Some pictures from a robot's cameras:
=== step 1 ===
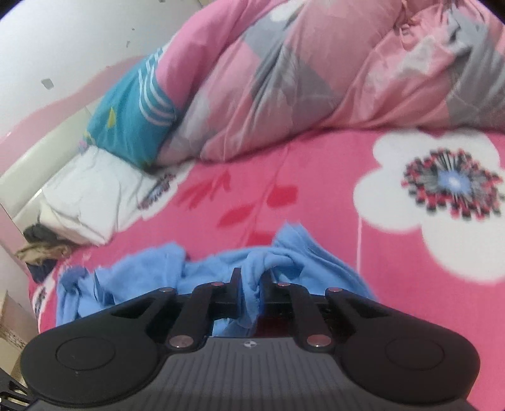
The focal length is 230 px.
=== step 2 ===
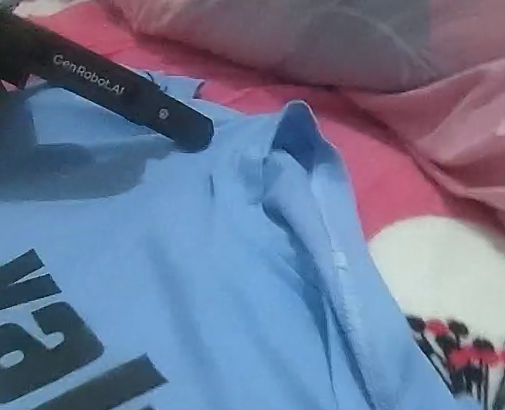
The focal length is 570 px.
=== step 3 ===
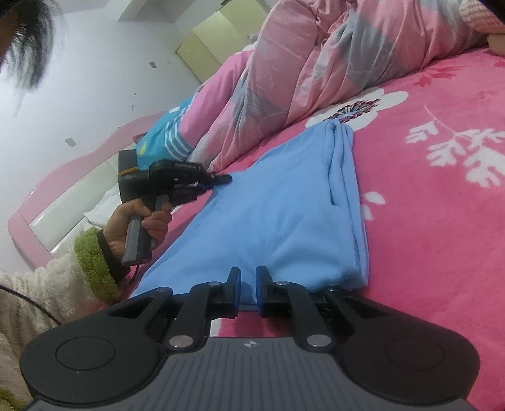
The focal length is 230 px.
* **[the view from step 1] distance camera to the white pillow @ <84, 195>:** 19.5 inches
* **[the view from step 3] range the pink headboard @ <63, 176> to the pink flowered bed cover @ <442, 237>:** 62.1 inches
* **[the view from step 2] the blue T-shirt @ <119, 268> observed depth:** 9.7 inches
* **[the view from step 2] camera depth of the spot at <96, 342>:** 8.0 inches
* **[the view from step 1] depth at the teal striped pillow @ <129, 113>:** 18.8 inches
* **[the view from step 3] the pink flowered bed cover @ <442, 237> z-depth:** 3.4 inches
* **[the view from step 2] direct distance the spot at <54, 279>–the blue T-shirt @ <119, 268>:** 1.2 inches
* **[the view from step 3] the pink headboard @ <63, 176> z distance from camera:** 42.2 inches
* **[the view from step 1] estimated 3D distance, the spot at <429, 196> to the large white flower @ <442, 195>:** 0.6 inches
